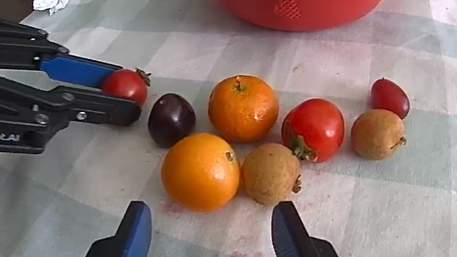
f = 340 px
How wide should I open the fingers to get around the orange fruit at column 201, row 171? It measures about 3.6 cm.
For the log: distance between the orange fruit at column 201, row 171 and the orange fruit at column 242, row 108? 4.4 cm or so.
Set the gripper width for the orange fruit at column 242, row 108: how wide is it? Maybe 3.7 cm.
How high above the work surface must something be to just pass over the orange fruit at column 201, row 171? It reaches 3.1 cm.
